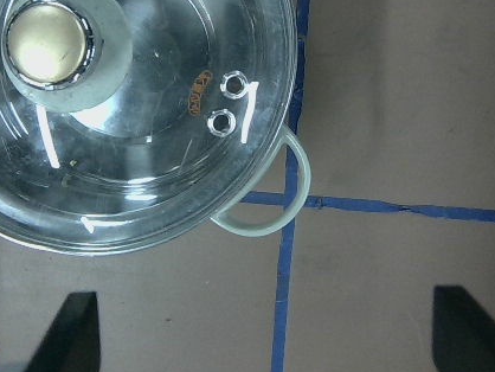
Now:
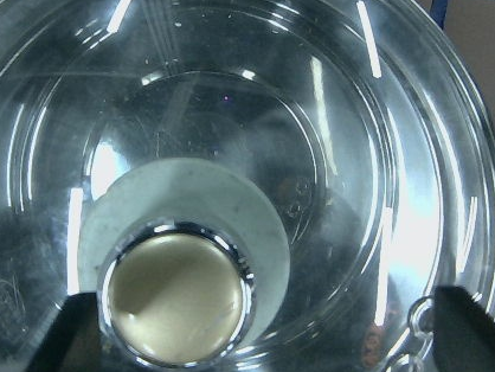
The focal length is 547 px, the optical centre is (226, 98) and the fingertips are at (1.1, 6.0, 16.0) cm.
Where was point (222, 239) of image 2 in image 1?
[79, 13]
